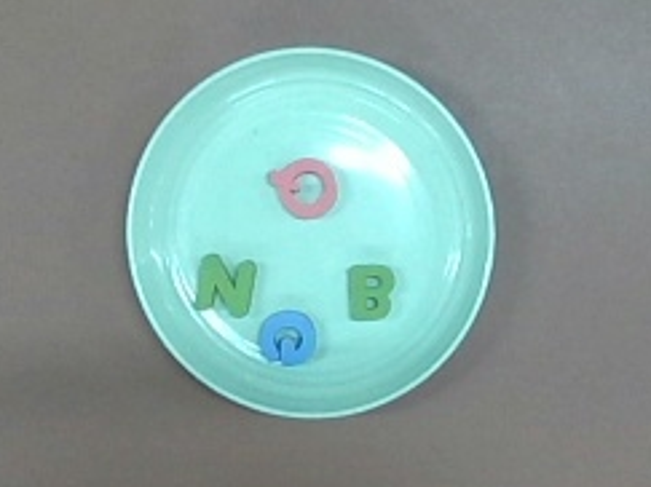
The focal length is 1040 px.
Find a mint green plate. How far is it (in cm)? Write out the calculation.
Position in the image: (309, 202)
Endpoints: (127, 232), (494, 232)
Span in the image = 494 - 127 = 367 px
Actual span ≈ 19.8 cm
Depth = focal length * actual span / span in the image = 1040 * 19.8 / 367 = 56.1 cm
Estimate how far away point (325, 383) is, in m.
0.585
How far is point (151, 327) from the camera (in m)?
0.594
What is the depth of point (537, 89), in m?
0.566
